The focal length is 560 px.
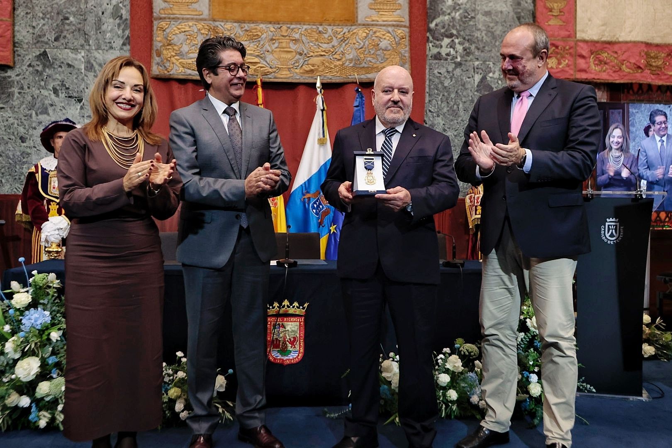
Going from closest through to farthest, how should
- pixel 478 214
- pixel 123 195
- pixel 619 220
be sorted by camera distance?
pixel 123 195 → pixel 619 220 → pixel 478 214

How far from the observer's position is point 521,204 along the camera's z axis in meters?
2.62

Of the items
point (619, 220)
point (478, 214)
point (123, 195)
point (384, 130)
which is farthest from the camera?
point (478, 214)

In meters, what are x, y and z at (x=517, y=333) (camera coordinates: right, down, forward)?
(1.07, 0.64, 3.29)

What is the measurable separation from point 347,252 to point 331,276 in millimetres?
779

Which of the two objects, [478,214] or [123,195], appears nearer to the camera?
[123,195]

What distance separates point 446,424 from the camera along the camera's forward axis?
3.15m

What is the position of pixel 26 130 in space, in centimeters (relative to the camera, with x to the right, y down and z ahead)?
(-327, -99, 593)

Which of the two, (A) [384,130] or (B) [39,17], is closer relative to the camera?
(A) [384,130]

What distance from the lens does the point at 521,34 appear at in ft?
8.55

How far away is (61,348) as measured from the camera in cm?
314

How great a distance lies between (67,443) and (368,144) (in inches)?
83.2

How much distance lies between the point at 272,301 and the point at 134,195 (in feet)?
3.93

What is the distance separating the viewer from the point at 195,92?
6059 millimetres

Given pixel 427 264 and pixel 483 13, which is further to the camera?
pixel 483 13

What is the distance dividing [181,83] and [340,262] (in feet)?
13.6

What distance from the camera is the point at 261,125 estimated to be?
9.30 ft

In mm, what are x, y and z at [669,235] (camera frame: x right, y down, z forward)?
(3827, 131, 6441)

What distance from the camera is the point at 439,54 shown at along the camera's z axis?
6414 mm

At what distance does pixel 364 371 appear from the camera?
2.63 meters

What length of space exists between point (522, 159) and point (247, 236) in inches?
52.3

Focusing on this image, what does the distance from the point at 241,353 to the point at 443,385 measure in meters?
1.22

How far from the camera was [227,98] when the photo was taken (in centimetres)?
278
